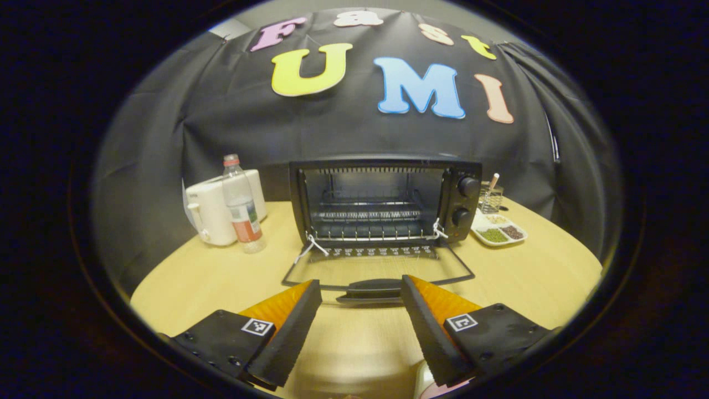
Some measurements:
Q: What distance is point (x=410, y=301) from the camera at?
1) 6 cm
2) 11 cm
A: 2
Q: Could you estimate how far point (x=302, y=211) is from the camera?
1) 18 cm
2) 33 cm
3) 10 cm
A: 2
Q: At what distance from the camera does point (x=230, y=314) appear? A rough figure will do.
A: 6 cm
Q: Which of these two is further from the camera: point (x=453, y=161), point (x=317, y=141)?
1) point (x=453, y=161)
2) point (x=317, y=141)
A: 2
Q: Estimate how far from the lens point (x=457, y=122) is.
1) 28 cm
2) 54 cm
A: 2
Q: Is the gap between the camera and point (x=473, y=125) smaller than 20 cm?
1) Yes
2) No
A: 2
Q: What's the distance between point (x=453, y=161) and point (x=457, y=122)?
1) 31 cm
2) 97 cm
3) 66 cm
4) 45 cm
A: 4
